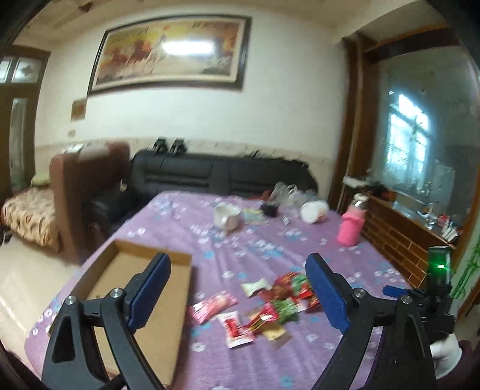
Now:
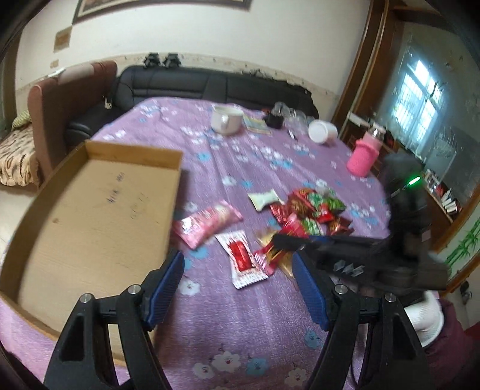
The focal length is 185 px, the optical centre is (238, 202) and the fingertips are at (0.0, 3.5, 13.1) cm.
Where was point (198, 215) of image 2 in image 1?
[205, 301]
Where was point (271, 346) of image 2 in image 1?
[254, 384]
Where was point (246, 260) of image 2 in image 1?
[237, 330]
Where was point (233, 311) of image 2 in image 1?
[227, 361]
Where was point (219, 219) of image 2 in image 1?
[219, 304]
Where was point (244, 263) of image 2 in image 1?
[235, 332]
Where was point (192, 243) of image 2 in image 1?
[200, 320]
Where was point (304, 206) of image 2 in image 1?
[284, 290]
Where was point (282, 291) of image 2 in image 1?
[264, 349]
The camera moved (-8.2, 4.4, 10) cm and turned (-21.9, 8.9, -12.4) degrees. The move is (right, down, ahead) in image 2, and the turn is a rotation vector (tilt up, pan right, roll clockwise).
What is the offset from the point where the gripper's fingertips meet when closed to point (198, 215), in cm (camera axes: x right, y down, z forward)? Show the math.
Same point in image 1: (205, 301)
Lens distortion: too large to triangulate
Estimated depth ≈ 21.5 cm
Right of the camera = (x − centre x) × depth / focal length = (198 − 238) × 21.5 / 185 = -4.6 cm
Down from the camera = (y − centre y) × depth / focal length = (215 − 202) × 21.5 / 185 = 1.5 cm
From the fingertips = (right, down, depth) − fingertips = (-4.6, 1.5, 21.5) − (0.0, 3.5, 13.1) = (-4.6, -2.0, 8.4) cm
Between the fingers? no
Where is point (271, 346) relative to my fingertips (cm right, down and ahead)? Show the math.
Same point in image 1: (254, 384)
Lens distortion: too large to triangulate
Estimated depth ≈ 13.8 cm
Right of the camera ≈ 3.3 cm
Down from the camera ≈ 13.9 cm
From the fingertips = (right, down, depth) − fingertips = (3.3, 13.9, 13.8) − (0.0, 3.5, 13.1) = (3.3, 10.4, 0.7) cm
Between the fingers? no
